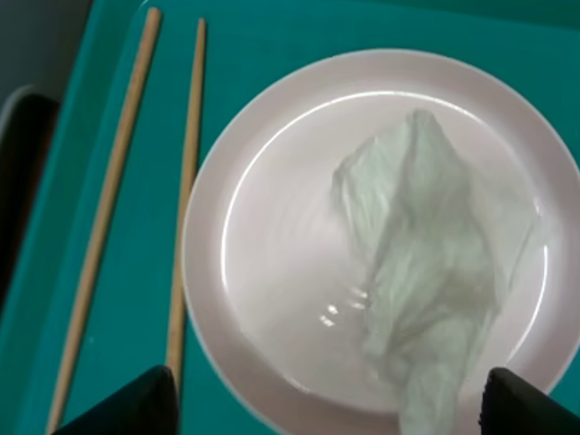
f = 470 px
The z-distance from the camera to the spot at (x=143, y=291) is 0.25 metres.
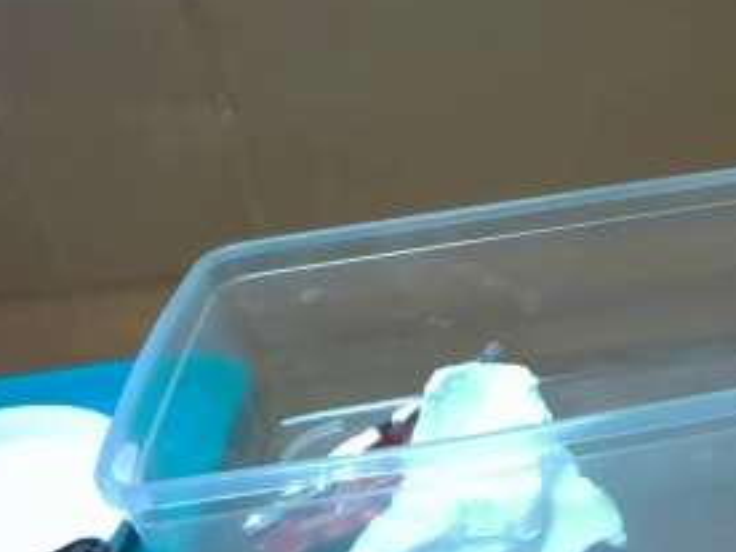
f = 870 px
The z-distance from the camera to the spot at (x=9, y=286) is 0.69 metres.
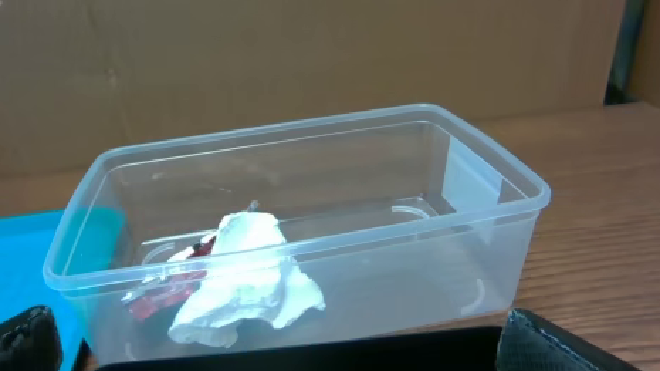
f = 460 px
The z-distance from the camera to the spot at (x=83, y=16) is 0.50 metres.
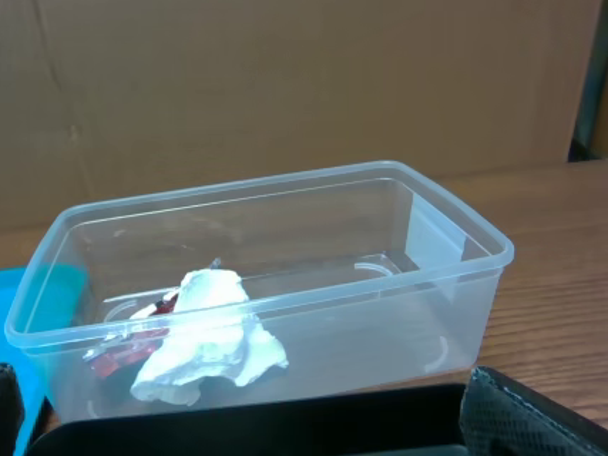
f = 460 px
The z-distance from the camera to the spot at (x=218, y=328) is 0.27 metres.
